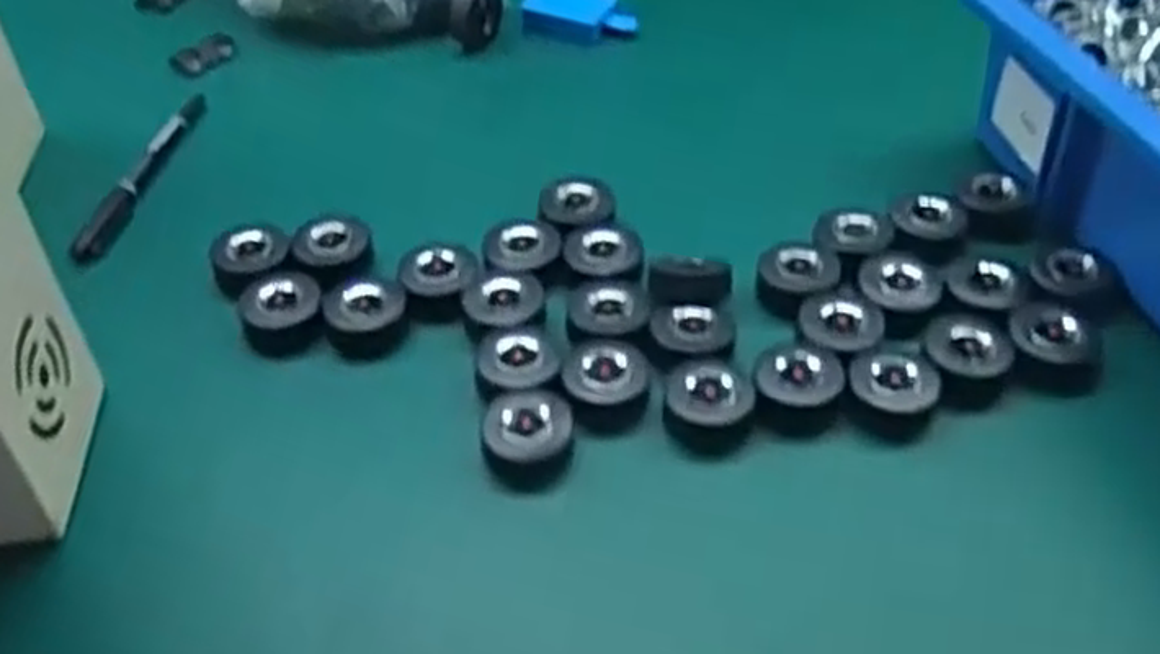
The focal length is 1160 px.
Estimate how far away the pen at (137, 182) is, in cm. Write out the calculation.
Opposite edges: (198, 93), (77, 262)
True size across the view ~ 11.2 cm
Apparent size = sqrt((198 - 77)**2 + (262 - 93)**2) = 208 px
Distance from the camera = focal length * true size / apparent size = 1160 * 11.2 / 208 = 62.5 cm
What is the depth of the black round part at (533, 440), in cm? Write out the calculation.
Opposite edges: (527, 390), (527, 492)
True size across the view ~ 4.2 cm
Apparent size = 492 - 390 = 102 px
Distance from the camera = focal length * true size / apparent size = 1160 * 4.2 / 102 = 47.8 cm
